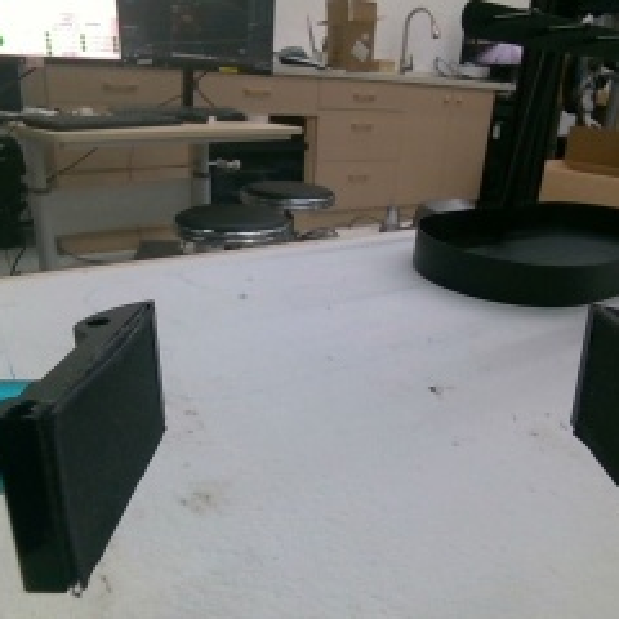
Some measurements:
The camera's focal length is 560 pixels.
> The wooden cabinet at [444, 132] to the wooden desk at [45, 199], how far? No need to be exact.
A string stretched from the wooden cabinet at [444, 132] to the wooden desk at [45, 199] would measure 202 centimetres.
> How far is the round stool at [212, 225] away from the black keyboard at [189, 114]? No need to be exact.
The real-world distance between the round stool at [212, 225] and the black keyboard at [189, 114] is approximately 51 centimetres.
